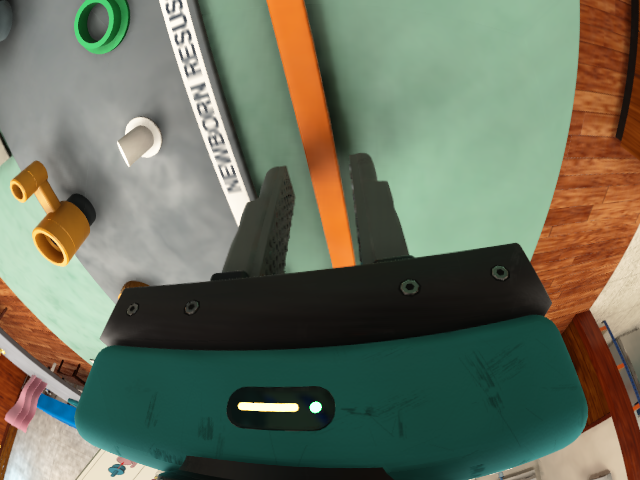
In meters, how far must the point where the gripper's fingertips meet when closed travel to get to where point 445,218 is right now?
0.10

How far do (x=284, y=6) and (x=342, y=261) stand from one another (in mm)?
158

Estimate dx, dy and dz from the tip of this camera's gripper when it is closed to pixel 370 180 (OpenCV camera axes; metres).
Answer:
(0.020, 0.008, -0.032)

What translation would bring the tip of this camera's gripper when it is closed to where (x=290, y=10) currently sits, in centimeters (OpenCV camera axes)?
(-1.3, -6.9, -4.4)

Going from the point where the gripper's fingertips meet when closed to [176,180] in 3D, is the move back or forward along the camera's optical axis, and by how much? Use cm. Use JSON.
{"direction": "forward", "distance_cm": 1.9}

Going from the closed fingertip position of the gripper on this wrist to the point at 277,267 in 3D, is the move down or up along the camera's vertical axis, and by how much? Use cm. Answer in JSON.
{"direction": "down", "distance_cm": 4.2}

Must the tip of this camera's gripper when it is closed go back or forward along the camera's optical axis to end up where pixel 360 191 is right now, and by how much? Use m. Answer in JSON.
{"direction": "back", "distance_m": 0.035}

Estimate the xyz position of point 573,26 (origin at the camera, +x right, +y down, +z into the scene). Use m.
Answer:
(0.144, -0.121, 0.096)

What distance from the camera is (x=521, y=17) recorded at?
10.1 centimetres

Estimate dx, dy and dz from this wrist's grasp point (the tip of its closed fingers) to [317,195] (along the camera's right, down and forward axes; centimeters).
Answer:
(-0.2, 0.7, 2.1)

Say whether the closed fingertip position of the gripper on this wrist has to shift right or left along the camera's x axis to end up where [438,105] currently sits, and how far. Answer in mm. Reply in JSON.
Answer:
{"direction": "right", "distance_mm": 63}

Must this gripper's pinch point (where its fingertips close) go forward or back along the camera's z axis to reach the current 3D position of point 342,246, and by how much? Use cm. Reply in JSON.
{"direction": "forward", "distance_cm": 4.6}

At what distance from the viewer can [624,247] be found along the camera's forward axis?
1273 millimetres

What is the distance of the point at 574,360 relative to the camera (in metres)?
1.71

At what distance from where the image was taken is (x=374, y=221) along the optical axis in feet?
0.32

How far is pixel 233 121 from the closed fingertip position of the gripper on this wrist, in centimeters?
5.8

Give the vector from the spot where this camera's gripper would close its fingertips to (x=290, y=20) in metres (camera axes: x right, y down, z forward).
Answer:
(-0.014, -0.065, -0.041)

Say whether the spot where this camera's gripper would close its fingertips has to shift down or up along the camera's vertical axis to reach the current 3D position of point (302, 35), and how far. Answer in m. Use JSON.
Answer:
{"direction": "up", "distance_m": 0.060}

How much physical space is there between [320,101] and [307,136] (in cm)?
2.0
